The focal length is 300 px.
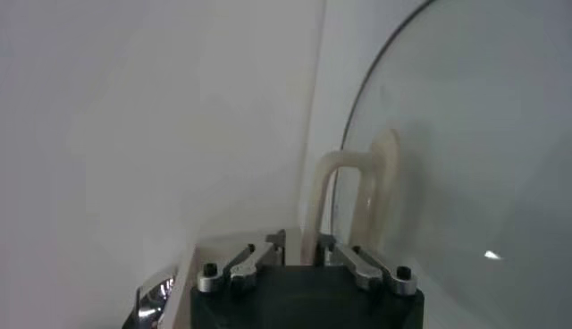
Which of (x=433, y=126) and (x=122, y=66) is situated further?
(x=122, y=66)

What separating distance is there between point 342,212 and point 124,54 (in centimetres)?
40.2

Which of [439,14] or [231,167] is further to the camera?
[231,167]

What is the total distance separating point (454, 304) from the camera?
152 millimetres

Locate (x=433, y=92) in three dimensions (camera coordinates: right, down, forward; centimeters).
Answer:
(9.1, -4.5, 18.1)

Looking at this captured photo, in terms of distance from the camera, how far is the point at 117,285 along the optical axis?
1.889 ft

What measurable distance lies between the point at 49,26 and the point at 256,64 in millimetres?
304

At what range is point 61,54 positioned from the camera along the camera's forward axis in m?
0.437

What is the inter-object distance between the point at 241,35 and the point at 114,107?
0.235 m

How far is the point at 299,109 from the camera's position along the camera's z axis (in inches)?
20.01

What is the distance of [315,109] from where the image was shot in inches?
18.55

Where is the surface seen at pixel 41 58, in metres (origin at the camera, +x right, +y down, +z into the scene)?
(-0.368, -0.161, 0.436)

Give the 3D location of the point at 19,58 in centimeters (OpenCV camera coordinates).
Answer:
(-39.7, -15.9, 43.2)

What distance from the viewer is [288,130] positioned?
51.8 centimetres

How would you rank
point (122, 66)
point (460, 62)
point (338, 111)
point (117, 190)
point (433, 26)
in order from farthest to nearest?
1. point (117, 190)
2. point (122, 66)
3. point (338, 111)
4. point (433, 26)
5. point (460, 62)

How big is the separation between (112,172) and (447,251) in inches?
20.51

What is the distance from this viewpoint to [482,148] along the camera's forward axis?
0.467 feet

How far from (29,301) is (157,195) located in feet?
1.112

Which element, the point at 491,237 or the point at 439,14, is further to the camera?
the point at 439,14

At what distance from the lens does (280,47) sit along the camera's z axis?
474mm

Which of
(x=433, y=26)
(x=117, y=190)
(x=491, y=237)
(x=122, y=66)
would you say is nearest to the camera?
(x=491, y=237)

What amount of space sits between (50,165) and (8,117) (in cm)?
9.0

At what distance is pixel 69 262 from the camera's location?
1.793 feet
